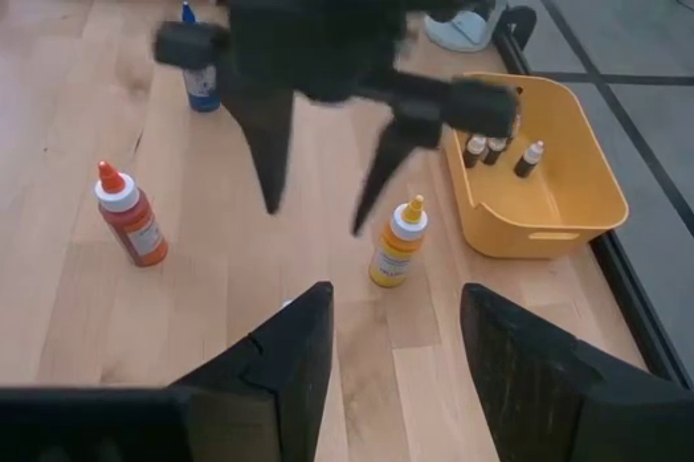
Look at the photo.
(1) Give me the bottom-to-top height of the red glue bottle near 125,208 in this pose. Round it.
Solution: roughly 10 centimetres
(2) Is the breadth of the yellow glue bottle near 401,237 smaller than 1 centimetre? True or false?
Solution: false
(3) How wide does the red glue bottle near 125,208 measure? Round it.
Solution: roughly 3 centimetres
